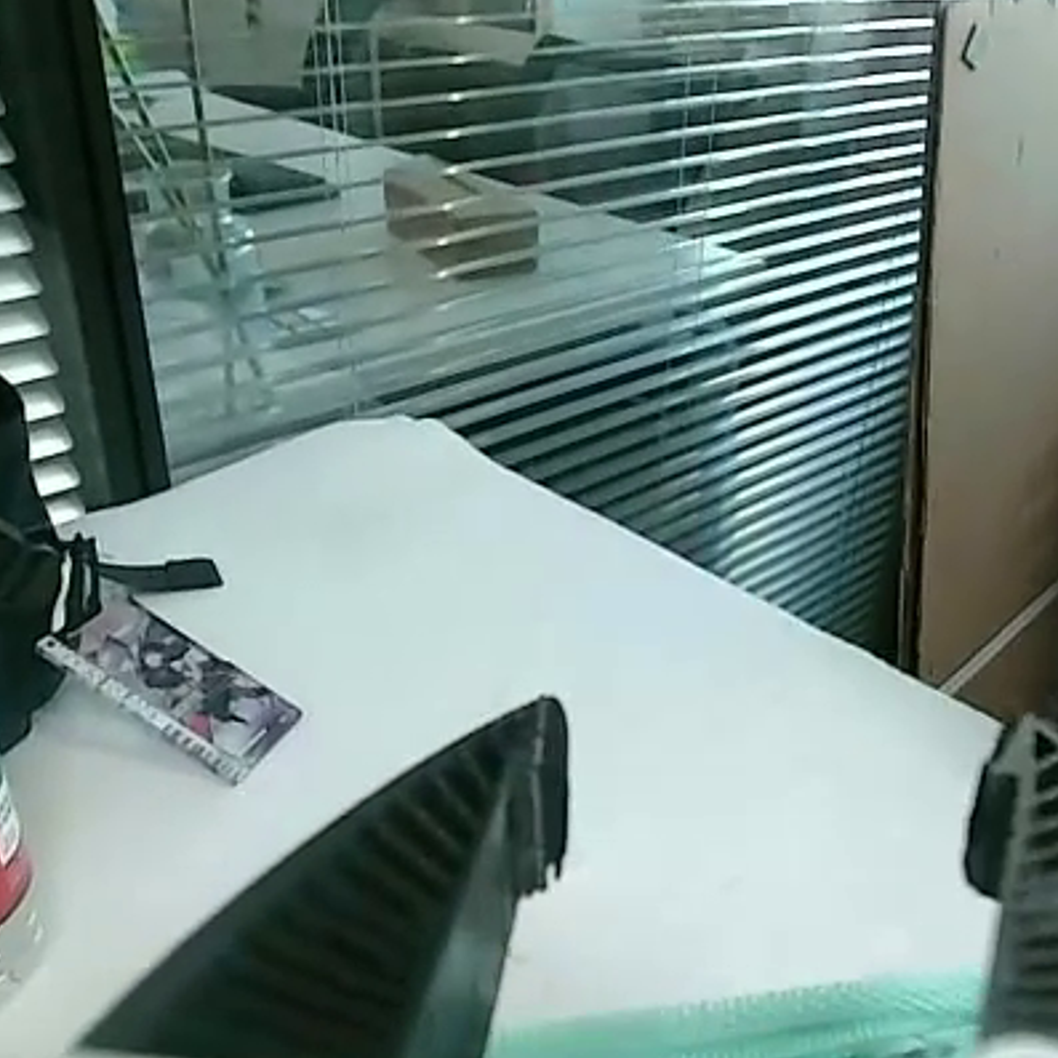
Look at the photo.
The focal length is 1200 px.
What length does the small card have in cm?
9 cm

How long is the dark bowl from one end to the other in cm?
I can't find the dark bowl in this picture.

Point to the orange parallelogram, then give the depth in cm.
I don't see an orange parallelogram.

